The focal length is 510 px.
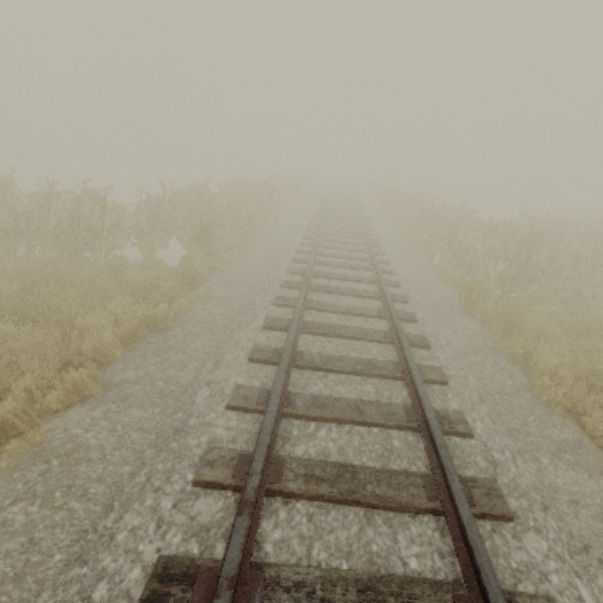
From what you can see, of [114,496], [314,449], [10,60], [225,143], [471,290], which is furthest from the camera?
[225,143]

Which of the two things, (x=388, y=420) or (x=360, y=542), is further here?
(x=388, y=420)

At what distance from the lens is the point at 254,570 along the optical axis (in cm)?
327

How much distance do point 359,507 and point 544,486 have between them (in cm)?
197

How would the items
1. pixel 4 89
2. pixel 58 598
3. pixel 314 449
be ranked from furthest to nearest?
pixel 4 89, pixel 314 449, pixel 58 598

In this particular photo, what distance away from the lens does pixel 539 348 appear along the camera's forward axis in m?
8.66

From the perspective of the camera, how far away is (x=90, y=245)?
39.4 ft

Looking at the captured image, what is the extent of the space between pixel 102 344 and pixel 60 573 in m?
3.82

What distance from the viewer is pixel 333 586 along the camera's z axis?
320 cm

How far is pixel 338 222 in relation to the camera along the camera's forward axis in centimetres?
2042

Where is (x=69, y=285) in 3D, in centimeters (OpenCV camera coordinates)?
(-416, -32, 966)

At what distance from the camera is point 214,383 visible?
19.1ft

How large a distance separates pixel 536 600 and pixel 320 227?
568 inches

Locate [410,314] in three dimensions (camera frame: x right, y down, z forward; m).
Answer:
(1.95, 0.21, 8.95)

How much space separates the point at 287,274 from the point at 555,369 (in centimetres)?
570

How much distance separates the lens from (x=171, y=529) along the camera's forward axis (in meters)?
3.62

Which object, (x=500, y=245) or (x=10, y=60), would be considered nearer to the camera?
(x=500, y=245)

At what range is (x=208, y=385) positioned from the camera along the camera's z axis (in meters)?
5.81

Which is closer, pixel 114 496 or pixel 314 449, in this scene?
pixel 114 496
